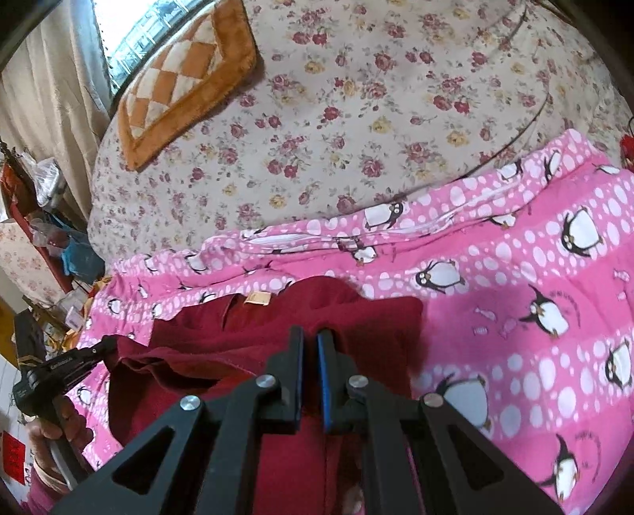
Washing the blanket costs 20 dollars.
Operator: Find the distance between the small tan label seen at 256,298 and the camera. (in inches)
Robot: 13.0
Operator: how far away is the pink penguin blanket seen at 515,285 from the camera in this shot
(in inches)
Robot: 6.5
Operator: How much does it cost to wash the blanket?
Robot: 20 dollars
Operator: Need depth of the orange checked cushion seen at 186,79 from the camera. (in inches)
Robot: 11.3
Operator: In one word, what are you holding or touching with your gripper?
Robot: Garment
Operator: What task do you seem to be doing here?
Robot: Handling or folding a garment
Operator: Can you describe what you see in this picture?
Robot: Black gripper arms reach over a dark red garment lying on a pink penguin-patterned blanket, with a floral cover behind it and a hand at the lower left.
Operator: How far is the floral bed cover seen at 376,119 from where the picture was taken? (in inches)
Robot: 10.3
